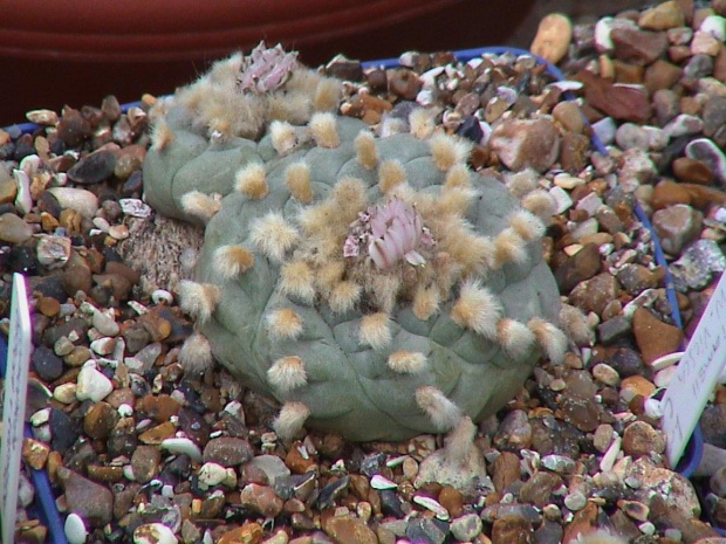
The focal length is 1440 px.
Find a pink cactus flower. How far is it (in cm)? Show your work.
Position in the image: (389, 234)
Edge pixels: (346, 239), (430, 233)
Apparent size = √((430 - 346)² + (239 - 233)²) = 84 px
Actual size ≈ 1.7 cm
Depth = focal length × actual size / apparent size = 1440 × 1.7 / 84 = 29.1 cm
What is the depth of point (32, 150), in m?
0.363
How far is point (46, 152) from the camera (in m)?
0.365
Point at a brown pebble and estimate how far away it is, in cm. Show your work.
Position in the image: (526, 143)
Edge pixels: (490, 142), (559, 145)
Apparent size = √((559 - 490)² + (145 - 142)²) = 69 px
Actual size ≈ 1.7 cm
Depth = focal length × actual size / apparent size = 1440 × 1.7 / 69 = 35.5 cm
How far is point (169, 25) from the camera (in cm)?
39.7
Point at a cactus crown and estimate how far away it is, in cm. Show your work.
Position in the image: (351, 256)
Edge pixels: (165, 105), (513, 393)
Apparent size = √((513 - 165)² + (393 - 105)²) = 452 px
Actual size ≈ 9.5 cm
Depth = focal length × actual size / apparent size = 1440 × 9.5 / 452 = 30.3 cm
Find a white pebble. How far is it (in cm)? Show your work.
Position in the image: (76, 200)
Edge pixels: (48, 190), (97, 208)
Apparent size = √((97 - 48)² + (208 - 190)²) = 52 px
Actual size ≈ 1.3 cm
Depth = focal length × actual size / apparent size = 1440 × 1.3 / 52 = 36.0 cm
